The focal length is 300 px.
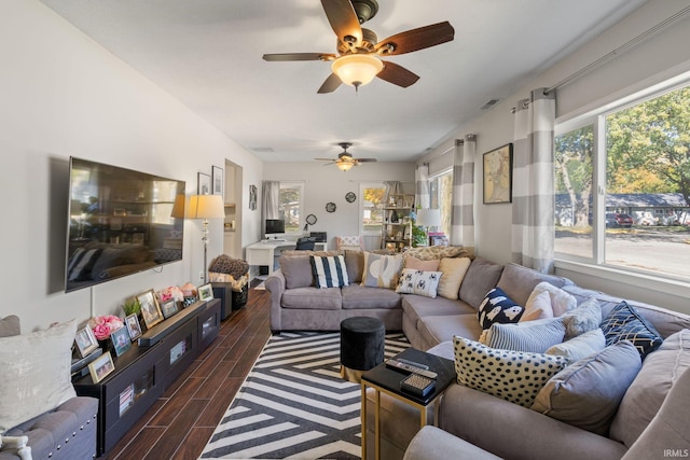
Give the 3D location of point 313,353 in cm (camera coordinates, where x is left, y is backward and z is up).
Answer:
(31, -285, -119)

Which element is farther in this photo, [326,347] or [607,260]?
[326,347]

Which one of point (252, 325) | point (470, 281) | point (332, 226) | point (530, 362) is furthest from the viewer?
point (332, 226)

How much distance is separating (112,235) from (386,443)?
2.21m

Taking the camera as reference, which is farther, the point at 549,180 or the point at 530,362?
the point at 549,180

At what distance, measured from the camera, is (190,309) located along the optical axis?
2.75 m

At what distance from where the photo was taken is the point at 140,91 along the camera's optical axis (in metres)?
2.64

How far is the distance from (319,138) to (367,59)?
315 cm

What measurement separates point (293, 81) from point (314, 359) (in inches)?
102

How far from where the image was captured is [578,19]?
187 centimetres

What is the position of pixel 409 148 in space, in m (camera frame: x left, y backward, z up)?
(-1.18, -5.46, 1.51)

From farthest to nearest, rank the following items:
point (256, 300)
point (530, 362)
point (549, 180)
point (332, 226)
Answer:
point (332, 226) > point (256, 300) > point (549, 180) > point (530, 362)

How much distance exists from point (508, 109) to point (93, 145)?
3.72m

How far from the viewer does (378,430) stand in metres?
1.29

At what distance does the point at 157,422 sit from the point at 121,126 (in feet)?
7.33

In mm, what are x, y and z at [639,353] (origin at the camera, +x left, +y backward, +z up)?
(-1134, -1144, -477)

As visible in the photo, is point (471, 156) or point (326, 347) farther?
point (471, 156)

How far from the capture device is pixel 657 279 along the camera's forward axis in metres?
1.72

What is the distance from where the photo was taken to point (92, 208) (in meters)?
1.95

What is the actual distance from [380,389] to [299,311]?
2.14 metres

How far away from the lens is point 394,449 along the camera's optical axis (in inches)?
50.1

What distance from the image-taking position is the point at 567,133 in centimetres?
251

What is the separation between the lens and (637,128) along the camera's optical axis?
192 centimetres
